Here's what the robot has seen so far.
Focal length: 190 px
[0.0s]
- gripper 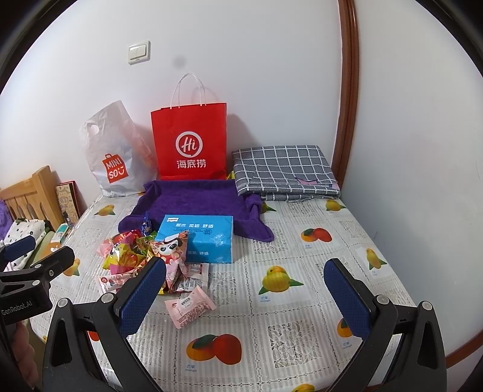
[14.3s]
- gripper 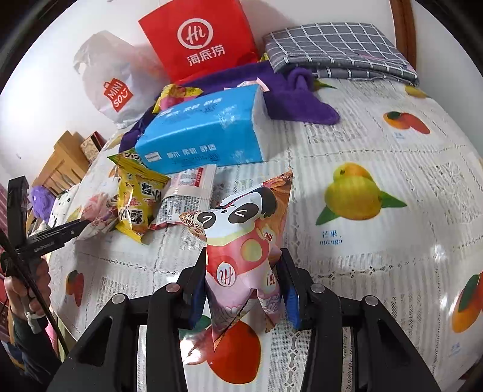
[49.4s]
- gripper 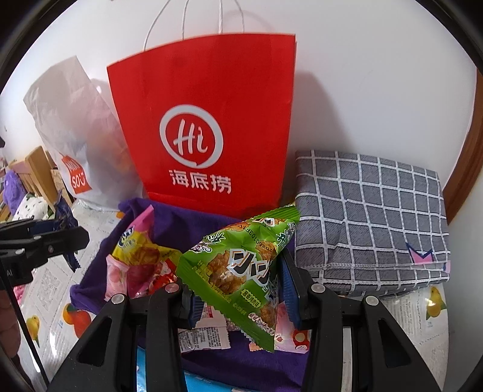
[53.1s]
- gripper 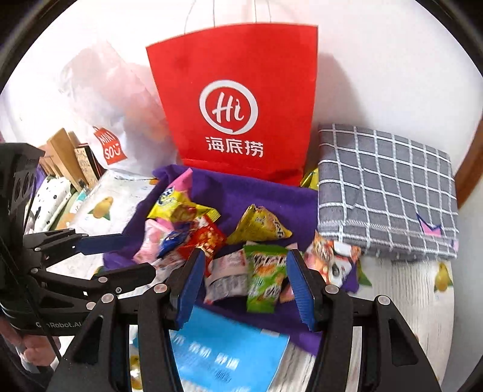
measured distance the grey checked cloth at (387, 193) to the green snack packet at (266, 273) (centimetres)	23.5
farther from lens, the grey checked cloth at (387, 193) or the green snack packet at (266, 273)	grey checked cloth
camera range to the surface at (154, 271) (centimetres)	13.0
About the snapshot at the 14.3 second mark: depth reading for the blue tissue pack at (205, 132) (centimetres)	17.0
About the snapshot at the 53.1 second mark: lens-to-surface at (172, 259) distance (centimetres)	22.2
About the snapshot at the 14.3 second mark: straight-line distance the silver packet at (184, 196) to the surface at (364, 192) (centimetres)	16.2
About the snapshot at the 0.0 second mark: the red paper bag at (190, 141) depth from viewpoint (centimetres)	52.2
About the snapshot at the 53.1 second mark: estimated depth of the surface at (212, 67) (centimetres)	18.1
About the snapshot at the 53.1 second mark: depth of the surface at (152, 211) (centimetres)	26.4
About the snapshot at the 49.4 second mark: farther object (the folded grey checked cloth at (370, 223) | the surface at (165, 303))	folded grey checked cloth at (370, 223)
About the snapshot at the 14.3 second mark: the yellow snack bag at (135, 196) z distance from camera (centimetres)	16.7
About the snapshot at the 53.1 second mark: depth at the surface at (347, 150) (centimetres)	28.4
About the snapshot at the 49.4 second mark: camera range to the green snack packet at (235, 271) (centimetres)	8.1
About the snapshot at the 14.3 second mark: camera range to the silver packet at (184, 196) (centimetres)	16.6
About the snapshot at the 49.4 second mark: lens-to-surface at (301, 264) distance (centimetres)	20.6
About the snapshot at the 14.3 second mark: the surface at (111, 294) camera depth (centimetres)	15.1
